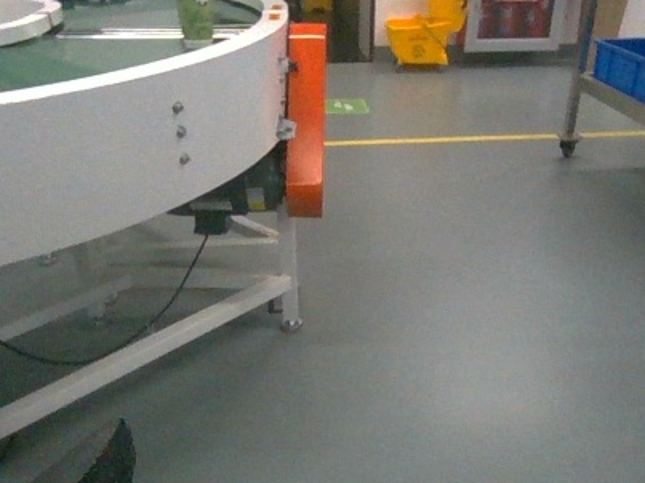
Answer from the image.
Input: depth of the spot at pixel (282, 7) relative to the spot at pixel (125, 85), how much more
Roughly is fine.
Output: Estimated 0.6m.
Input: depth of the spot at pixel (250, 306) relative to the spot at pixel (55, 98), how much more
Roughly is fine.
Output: Estimated 0.8m.
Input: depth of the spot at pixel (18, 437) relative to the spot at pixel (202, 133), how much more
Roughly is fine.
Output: Estimated 0.3m.
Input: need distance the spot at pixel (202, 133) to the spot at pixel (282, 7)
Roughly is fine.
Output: My estimate is 0.6m.
